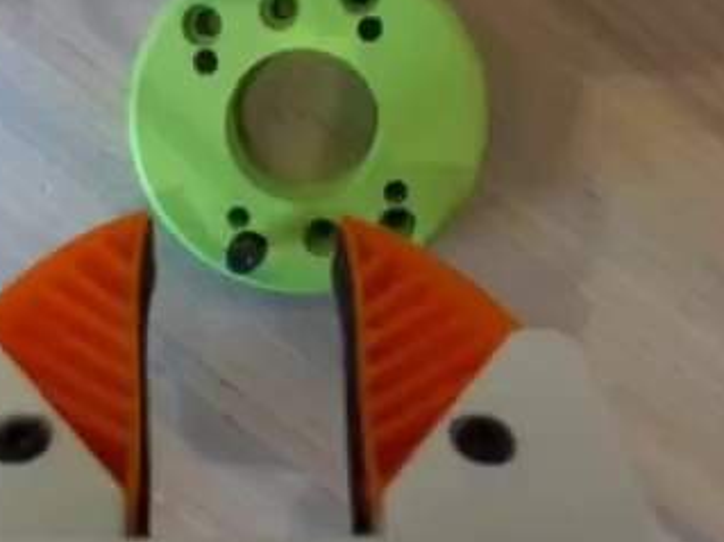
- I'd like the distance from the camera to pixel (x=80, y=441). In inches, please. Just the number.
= 5.4
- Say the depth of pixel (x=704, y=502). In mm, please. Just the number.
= 268
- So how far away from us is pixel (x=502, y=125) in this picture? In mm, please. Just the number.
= 231
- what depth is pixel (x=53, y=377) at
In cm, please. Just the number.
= 15.3
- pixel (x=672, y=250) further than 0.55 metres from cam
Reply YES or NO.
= NO
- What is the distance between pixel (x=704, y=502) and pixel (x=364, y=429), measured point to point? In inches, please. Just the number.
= 6.1
